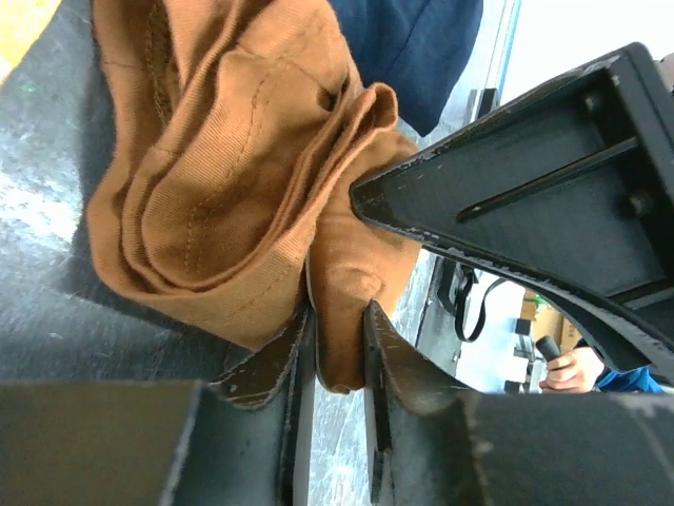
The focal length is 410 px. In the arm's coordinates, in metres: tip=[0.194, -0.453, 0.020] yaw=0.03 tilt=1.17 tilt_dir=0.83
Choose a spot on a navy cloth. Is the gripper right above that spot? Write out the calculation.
Navy cloth: at (408, 44)
Going straight down, the gripper lands at: (309, 301)
Error right in the image ~ 0.038 m
Error up in the image ~ 0.097 m
Image right, in the arm's axes = (cos(yaw), sin(yaw)) = (cos(0.03), sin(0.03)) = (1.000, 0.030)
Image up, in the arm's axes = (-sin(yaw), cos(yaw)) = (-0.030, 1.000)
Move = error right * image right + error up * image up = 0.038 * (1.000, 0.030) + 0.097 * (-0.030, 1.000) = (0.035, 0.098) m
Target = tip + move = (0.194, -0.453) + (0.035, 0.098) = (0.229, -0.355) m
Distance to move = sqrt(0.035**2 + 0.098**2) = 0.104 m
Lined up (within 0.02 m)? 0.104 >= 0.02, so no
